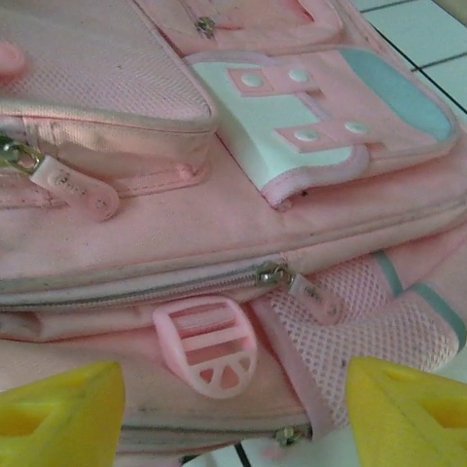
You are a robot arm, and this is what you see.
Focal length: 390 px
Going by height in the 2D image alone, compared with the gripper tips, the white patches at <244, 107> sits higher.
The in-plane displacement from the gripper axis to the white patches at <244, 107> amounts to 0.3 in right and 1.7 in up.
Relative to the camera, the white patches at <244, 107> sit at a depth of 8.3 in.
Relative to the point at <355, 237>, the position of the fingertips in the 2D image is lower.
